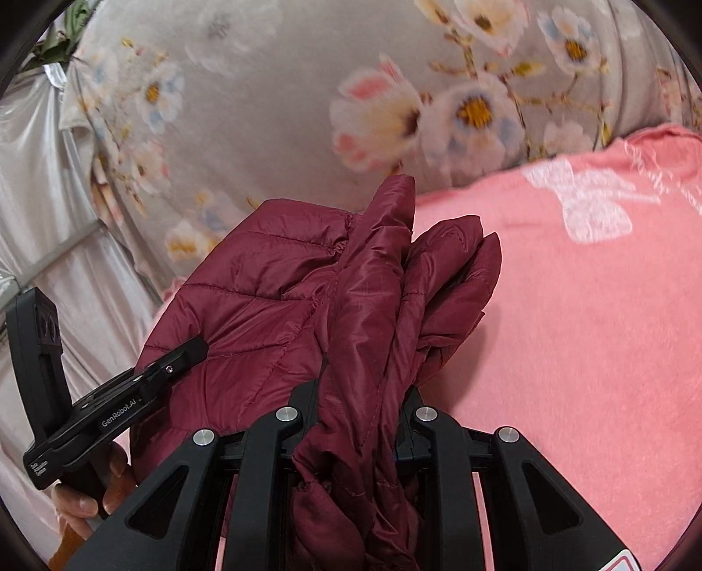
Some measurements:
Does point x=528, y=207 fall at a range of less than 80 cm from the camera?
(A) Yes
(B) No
(A) Yes
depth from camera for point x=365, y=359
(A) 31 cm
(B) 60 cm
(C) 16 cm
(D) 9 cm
(D) 9 cm
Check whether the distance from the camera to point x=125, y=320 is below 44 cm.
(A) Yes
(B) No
(B) No
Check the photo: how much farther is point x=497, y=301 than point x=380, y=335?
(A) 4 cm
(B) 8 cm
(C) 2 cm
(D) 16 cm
(D) 16 cm
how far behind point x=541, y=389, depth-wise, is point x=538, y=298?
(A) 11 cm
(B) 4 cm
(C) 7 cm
(C) 7 cm
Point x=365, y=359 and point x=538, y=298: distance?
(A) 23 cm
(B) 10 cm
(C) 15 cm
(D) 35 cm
(A) 23 cm
